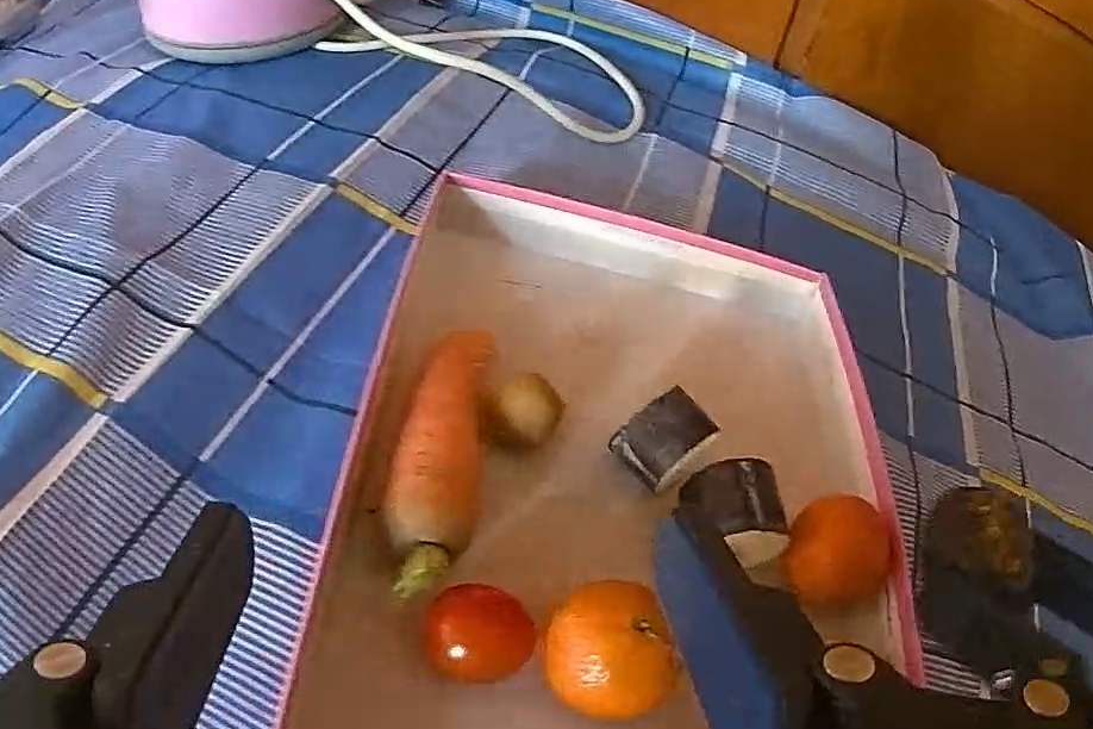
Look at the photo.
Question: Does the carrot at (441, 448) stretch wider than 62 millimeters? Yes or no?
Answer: no

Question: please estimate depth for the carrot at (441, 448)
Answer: about 21 centimeters

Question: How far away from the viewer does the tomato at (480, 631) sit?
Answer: about 18 centimeters

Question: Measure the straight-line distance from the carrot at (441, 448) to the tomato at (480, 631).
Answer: about 6 centimeters

